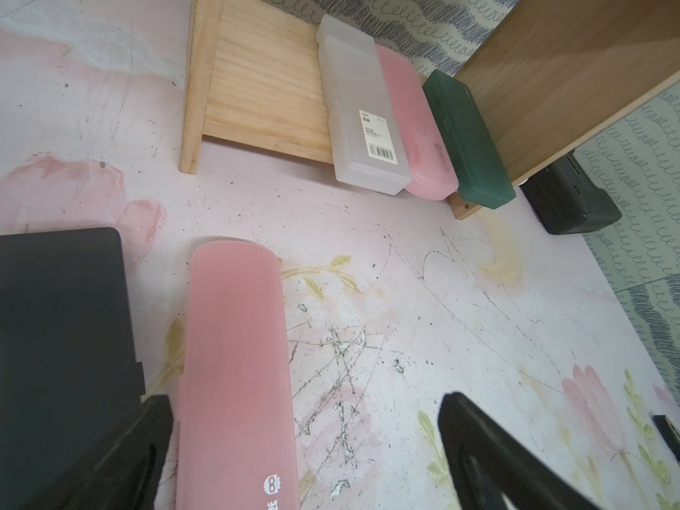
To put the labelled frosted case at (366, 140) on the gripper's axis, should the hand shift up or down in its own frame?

up

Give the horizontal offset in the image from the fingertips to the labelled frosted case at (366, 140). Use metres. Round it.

right 0.05

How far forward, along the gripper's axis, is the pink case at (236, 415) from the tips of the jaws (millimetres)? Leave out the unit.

60

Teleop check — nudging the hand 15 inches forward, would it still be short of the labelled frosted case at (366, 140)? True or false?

False

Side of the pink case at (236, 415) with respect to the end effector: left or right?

left

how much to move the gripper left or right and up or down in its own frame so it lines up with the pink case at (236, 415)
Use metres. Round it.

left 0.05, down 0.09

